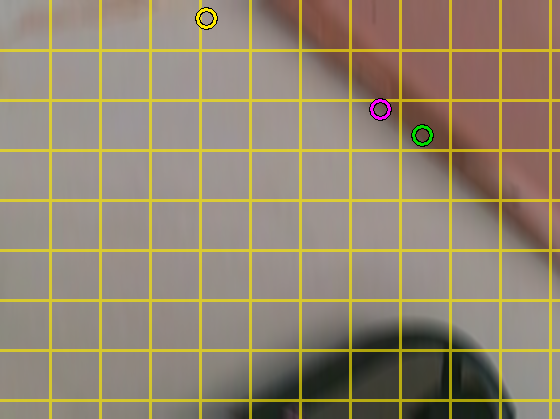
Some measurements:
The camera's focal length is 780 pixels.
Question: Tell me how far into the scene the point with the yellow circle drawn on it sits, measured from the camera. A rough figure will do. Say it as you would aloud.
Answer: four inches

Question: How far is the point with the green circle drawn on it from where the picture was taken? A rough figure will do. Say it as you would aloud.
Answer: five inches

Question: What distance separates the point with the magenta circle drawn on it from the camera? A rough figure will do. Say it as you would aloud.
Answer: five inches

